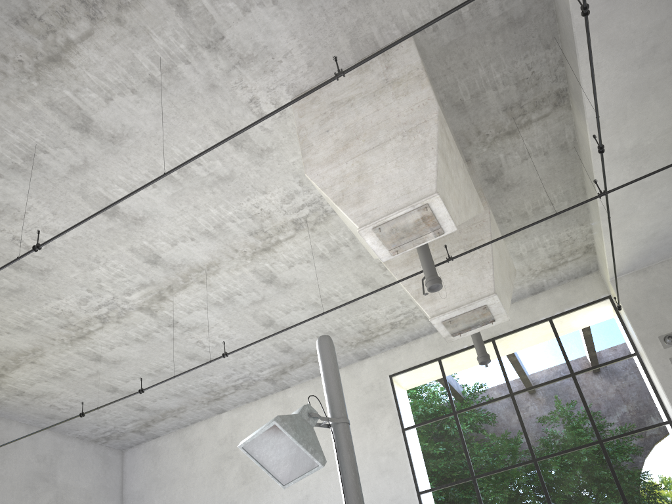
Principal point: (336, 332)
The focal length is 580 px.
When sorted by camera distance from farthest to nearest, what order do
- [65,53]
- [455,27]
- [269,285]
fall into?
[269,285] → [455,27] → [65,53]

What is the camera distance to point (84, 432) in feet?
57.7

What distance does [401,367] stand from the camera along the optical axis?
52.1 feet

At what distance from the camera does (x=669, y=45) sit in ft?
26.1

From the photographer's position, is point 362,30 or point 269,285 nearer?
point 362,30

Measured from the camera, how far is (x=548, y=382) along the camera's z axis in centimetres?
1390

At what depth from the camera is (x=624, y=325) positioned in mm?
13610

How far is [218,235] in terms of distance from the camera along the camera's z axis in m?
10.9

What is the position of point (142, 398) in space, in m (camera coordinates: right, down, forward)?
(-5.48, 1.88, 16.30)

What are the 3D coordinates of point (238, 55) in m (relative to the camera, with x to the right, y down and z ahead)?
(-1.32, -3.76, 7.83)

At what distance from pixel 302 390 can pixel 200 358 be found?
3.49 meters

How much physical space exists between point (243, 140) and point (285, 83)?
120 cm

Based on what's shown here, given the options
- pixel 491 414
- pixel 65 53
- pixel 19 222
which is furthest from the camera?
pixel 491 414

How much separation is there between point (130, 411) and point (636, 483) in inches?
844

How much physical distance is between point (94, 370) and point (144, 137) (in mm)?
7653

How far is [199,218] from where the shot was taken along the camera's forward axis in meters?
10.4

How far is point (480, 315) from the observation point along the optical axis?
9501mm

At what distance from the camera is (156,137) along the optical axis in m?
8.75

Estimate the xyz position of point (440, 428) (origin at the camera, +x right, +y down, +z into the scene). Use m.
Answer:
(5.72, 5.25, 31.53)

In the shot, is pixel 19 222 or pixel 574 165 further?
pixel 574 165

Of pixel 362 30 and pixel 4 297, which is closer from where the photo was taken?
pixel 362 30

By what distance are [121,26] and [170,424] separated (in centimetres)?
1311

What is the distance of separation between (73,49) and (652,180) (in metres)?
9.66
